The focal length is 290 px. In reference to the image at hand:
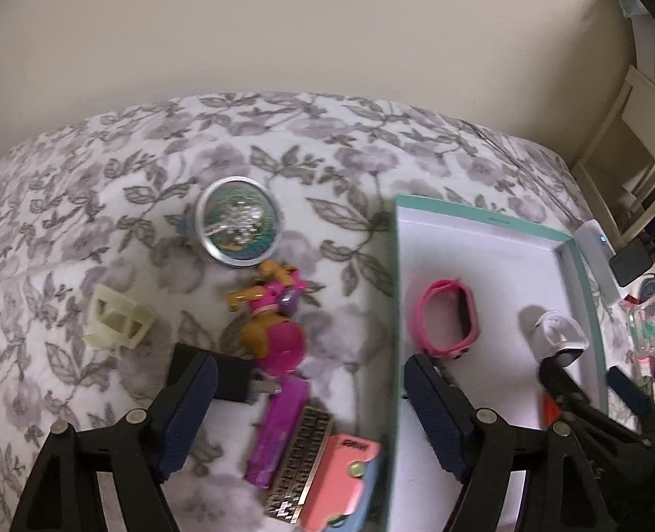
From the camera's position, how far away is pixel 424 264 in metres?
0.237

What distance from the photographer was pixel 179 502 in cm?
12.8

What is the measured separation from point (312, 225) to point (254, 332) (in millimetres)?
118

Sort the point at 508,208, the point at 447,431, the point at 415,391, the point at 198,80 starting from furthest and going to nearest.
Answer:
1. the point at 198,80
2. the point at 508,208
3. the point at 415,391
4. the point at 447,431

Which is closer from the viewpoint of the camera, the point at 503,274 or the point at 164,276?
the point at 164,276

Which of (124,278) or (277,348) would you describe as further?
(124,278)

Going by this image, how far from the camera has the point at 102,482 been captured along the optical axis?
0.120m

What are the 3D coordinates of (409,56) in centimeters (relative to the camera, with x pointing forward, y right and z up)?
(32.5, 12.2, 30.1)

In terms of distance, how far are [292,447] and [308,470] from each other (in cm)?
1.8

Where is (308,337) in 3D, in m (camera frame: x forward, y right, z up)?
(0.201, -0.013, -0.051)

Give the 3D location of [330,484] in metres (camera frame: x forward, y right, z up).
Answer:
(0.134, 0.004, -0.127)

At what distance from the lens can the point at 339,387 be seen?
0.184 meters

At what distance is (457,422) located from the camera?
0.226 ft

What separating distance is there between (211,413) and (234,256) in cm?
11.0

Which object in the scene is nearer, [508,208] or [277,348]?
[277,348]

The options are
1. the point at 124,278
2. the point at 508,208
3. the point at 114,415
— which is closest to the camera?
the point at 114,415

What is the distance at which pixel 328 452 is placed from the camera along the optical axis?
0.481 ft

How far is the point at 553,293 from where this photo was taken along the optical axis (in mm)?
235

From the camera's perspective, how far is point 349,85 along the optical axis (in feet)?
1.217

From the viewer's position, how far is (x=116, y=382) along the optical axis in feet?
0.541

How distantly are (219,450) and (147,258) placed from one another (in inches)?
6.77

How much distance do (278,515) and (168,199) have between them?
28.8 cm

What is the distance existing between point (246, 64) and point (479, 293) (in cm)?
41.9
